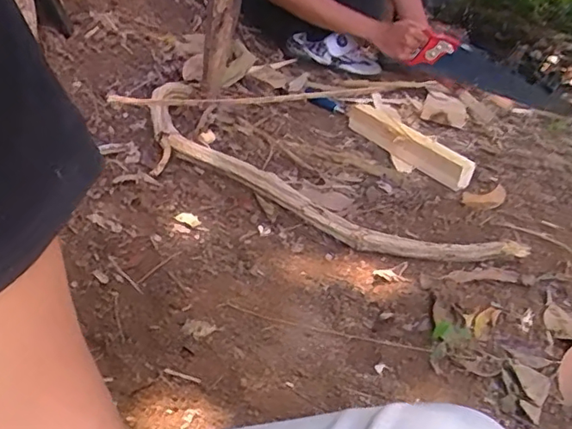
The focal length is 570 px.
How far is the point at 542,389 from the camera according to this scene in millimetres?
606

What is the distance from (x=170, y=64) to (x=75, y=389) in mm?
1002

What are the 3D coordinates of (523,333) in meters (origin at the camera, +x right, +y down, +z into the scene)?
(0.290, 0.146, 0.691)

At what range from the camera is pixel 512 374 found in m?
0.61

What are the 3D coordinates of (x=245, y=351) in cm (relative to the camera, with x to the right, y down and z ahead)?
(-4.4, 15.0, 61.9)

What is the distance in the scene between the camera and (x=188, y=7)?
65.24 inches

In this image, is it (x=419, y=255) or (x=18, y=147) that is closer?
(x=18, y=147)

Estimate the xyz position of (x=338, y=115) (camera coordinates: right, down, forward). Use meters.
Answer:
(0.118, -0.220, 1.262)

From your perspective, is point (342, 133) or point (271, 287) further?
point (342, 133)

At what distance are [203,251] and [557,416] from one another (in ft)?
1.50

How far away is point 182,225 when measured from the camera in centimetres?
78.7

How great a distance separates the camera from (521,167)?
3.897 ft

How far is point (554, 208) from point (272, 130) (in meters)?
0.54

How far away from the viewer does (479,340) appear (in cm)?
66.6

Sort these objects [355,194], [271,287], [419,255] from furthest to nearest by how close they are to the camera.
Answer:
[355,194] → [419,255] → [271,287]

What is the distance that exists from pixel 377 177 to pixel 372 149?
0.395 feet

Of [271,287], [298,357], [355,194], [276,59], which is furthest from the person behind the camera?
[276,59]

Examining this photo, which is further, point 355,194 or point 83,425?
point 355,194

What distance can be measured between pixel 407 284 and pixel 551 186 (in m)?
0.57

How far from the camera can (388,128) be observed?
1079mm

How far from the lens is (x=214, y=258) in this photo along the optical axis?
749 millimetres

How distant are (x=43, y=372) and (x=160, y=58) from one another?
1028mm

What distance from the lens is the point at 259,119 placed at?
43.55 inches
